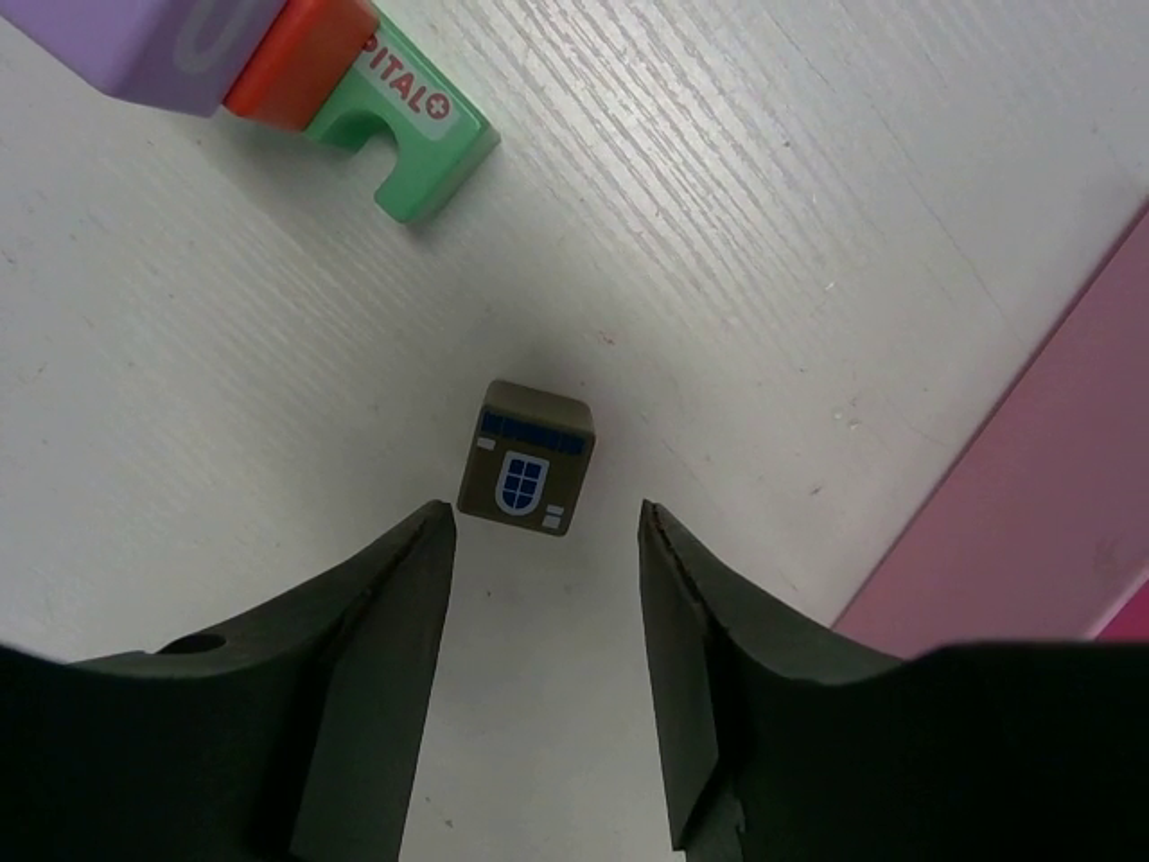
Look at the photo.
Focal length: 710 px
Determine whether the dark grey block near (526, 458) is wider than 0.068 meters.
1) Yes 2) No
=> 2)
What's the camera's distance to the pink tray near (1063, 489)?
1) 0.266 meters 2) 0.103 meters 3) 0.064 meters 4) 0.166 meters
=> 4)
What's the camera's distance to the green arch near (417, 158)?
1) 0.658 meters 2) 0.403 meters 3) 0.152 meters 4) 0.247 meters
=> 3)
